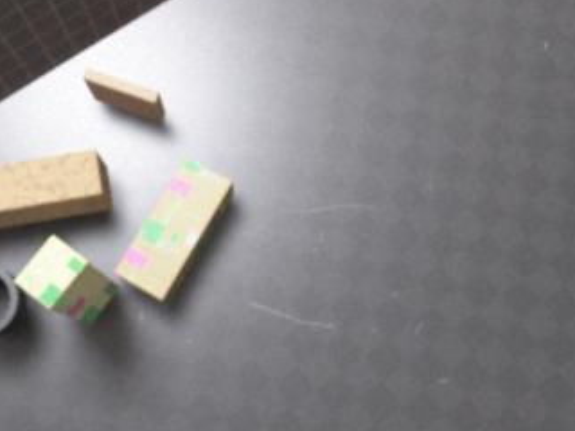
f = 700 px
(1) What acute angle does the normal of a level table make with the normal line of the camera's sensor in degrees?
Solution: 14°
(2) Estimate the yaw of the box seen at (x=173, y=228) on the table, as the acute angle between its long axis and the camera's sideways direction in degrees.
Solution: 61°
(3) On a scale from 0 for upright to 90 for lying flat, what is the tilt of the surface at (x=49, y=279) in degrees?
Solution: 90°
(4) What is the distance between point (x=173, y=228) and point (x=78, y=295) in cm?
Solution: 8.5 centimetres
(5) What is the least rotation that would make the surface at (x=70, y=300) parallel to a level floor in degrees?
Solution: 90°
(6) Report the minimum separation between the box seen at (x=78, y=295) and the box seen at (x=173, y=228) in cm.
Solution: 0.5 centimetres
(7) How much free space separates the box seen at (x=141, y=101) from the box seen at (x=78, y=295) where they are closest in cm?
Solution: 11.8 centimetres
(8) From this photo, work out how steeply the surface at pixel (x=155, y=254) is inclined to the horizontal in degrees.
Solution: 0°
